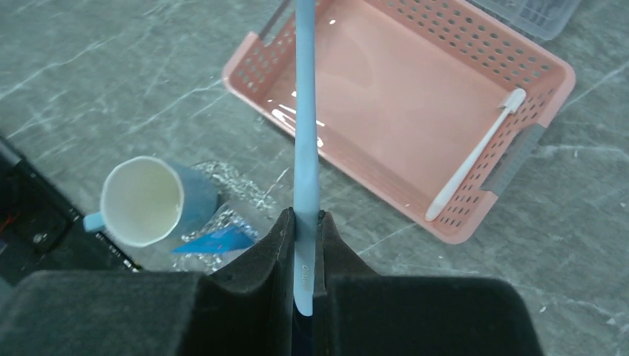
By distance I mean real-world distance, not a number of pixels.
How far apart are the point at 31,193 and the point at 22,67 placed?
0.180m

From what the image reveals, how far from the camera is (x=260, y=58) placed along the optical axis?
36.4 centimetres

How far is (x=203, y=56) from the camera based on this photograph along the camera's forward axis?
424 mm

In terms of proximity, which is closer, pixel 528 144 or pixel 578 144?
pixel 528 144

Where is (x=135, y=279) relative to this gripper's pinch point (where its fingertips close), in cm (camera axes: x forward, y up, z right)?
(-11.6, 0.8, -1.4)

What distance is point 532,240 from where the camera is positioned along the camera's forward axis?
37.6 cm

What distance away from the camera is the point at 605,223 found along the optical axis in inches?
14.63

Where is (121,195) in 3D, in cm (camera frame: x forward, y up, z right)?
(31.5, -1.9, -19.6)

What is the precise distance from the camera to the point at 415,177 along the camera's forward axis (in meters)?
0.389

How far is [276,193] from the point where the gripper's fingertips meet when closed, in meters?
0.259

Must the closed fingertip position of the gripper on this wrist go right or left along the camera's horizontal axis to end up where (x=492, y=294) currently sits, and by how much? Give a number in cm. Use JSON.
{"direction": "right", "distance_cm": 2.4}

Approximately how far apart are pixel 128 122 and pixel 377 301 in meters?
0.481

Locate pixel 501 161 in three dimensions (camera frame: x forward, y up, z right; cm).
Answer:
(34.3, 1.6, 19.3)

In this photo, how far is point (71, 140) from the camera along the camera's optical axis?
0.431 meters

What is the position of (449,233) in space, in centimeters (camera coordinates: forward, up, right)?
(31.3, -5.5, 12.6)

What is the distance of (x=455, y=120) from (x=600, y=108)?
0.171 metres

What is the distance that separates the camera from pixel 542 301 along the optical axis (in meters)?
0.371

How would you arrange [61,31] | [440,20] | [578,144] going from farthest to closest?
[61,31] → [578,144] → [440,20]

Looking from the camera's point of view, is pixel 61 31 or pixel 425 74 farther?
pixel 61 31

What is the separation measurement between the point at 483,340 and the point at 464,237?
0.301 meters

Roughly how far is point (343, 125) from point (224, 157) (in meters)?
0.156

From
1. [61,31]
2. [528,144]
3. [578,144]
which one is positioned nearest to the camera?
[528,144]

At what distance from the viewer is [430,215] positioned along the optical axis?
379 millimetres

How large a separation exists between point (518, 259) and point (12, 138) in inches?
26.66

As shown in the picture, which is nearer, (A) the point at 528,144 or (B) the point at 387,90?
(A) the point at 528,144

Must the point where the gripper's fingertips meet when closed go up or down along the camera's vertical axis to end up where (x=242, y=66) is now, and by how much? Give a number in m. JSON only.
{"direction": "up", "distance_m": 0.136}

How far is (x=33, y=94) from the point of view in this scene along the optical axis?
0.440m
